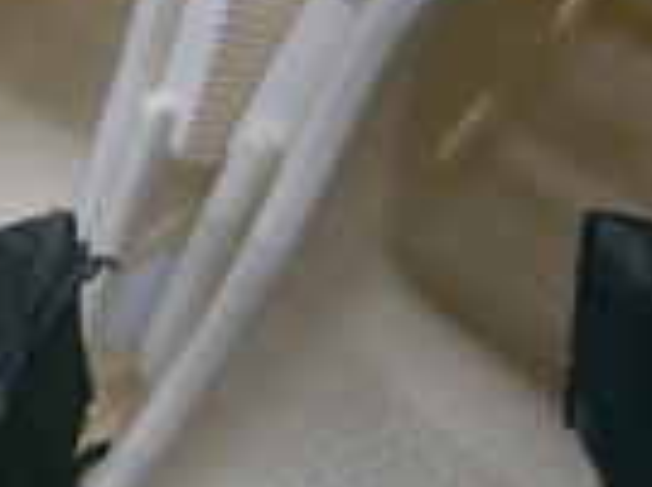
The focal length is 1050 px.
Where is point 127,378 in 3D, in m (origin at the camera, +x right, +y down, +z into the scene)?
(-0.028, 0.019, 0.147)

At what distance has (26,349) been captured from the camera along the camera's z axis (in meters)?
0.078

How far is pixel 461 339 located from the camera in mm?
178

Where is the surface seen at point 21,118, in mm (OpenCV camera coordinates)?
(-61, -25, 207)

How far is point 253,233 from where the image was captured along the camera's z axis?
0.128 metres

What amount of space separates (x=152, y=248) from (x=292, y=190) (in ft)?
0.079

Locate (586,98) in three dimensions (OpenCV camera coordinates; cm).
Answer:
(4.6, -2.6, 19.2)

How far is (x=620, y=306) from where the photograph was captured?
3.65 inches

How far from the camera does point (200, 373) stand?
0.437 ft

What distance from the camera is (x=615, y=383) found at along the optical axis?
94mm

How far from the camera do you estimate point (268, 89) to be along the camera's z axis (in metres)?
0.126

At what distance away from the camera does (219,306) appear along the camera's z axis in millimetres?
131

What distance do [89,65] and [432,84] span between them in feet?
0.305

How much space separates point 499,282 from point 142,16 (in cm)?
8.2

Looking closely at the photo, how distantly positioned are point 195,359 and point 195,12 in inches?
1.71

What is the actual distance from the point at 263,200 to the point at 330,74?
0.059ft

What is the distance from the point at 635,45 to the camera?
19.3 cm
